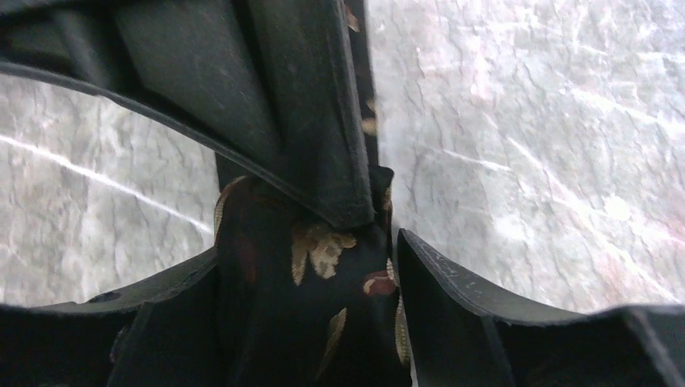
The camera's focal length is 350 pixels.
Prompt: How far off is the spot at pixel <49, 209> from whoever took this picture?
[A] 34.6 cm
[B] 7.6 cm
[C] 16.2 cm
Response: C

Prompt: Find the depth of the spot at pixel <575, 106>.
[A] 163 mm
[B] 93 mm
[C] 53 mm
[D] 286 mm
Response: A

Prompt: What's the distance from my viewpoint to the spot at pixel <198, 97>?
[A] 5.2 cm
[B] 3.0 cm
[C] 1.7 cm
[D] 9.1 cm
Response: D

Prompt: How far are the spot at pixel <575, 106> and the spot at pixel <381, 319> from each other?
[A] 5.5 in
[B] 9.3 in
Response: A

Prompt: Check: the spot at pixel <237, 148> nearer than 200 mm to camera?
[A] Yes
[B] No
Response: A

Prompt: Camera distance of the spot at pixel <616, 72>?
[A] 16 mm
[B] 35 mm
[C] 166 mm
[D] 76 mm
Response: C

